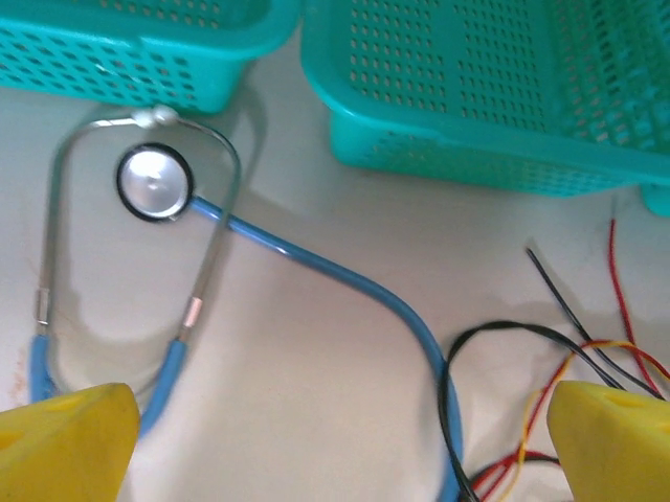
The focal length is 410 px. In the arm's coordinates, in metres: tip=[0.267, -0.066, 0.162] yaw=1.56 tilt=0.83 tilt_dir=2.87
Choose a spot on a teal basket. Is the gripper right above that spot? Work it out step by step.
Teal basket: pixel (540, 96)
Going straight down, the gripper lands at: (273, 400)
Gap right in the picture ~ 0.212 m
Gap up in the picture ~ 0.237 m
Picture right, in the arm's axes = (cos(yaw), sin(yaw)) = (cos(1.56), sin(1.56)) = (0.011, 1.000)
Picture up, in the arm's axes = (-sin(yaw), cos(yaw)) = (-1.000, 0.011)
Move = gap right * picture right + gap up * picture up = 0.212 * (0.011, 1.000) + 0.237 * (-1.000, 0.011) = (-0.235, 0.215) m
Target = tip + move = (0.267, -0.066) + (-0.235, 0.215) = (0.032, 0.149) m
Length of the move = sqrt((-0.235)**2 + 0.215**2) = 0.319 m
Lined up (within 0.02 m)? 0.319 >= 0.02, so no
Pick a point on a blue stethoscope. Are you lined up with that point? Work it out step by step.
Blue stethoscope: pixel (154, 177)
Going straight down, the gripper lands at: (273, 400)
Gap right in the picture ~ -0.074 m
Gap up in the picture ~ 0.120 m
Picture right, in the arm's axes = (cos(yaw), sin(yaw)) = (cos(1.56), sin(1.56)) = (0.011, 1.000)
Picture up, in the arm's axes = (-sin(yaw), cos(yaw)) = (-1.000, 0.011)
Move = gap right * picture right + gap up * picture up = -0.074 * (0.011, 1.000) + 0.120 * (-1.000, 0.011) = (-0.121, -0.073) m
Target = tip + move = (0.267, -0.066) + (-0.121, -0.073) = (0.146, -0.139) m
Length of the move = sqrt((-0.121)**2 + (-0.073)**2) = 0.141 m
Lined up (within 0.02 m)? 0.141 >= 0.02, so no
